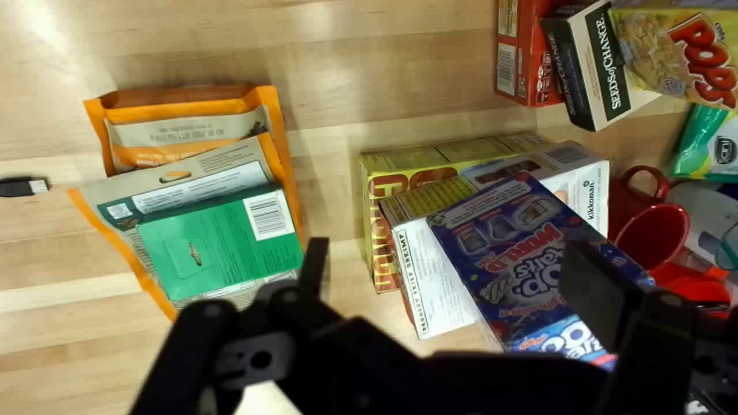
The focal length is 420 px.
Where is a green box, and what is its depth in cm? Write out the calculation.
Pixel: (221, 242)
Endpoints: (152, 260), (292, 223)
Apparent span = sqrt((292 - 152)^2 + (260 - 223)^2) = 145 px
Physical span ≈ 12.5 cm
Depth = focal length * physical span / apparent span = 420 * 12.5 / 145 = 36.2 cm
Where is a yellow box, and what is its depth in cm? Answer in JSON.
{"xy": [395, 170], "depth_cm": 39.6}
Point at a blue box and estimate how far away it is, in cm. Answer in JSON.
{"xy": [503, 231], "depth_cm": 32.3}
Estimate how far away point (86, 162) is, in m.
0.383
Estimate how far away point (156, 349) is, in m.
0.488
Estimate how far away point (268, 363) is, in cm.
11.3
